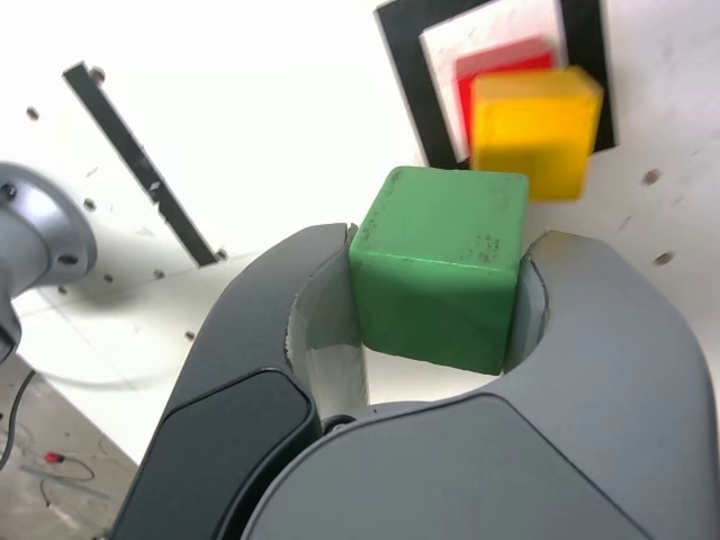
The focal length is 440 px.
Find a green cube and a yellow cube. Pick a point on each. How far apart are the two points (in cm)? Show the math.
Green cube: at (442, 264), depth ~ 9.8 cm
Yellow cube: at (534, 131), depth ~ 15.3 cm
Gap across the image ~ 6.4 cm
Depth gap = 15.3 - 9.8 = 5.5 cm
Total distance = sqrt(gap across the image**2 + depth gap**2) = sqrt(6.4**2 + 5.5**2) = 8.4 cm
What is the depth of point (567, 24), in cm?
20.2
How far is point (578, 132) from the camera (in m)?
0.150
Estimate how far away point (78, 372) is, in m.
0.461
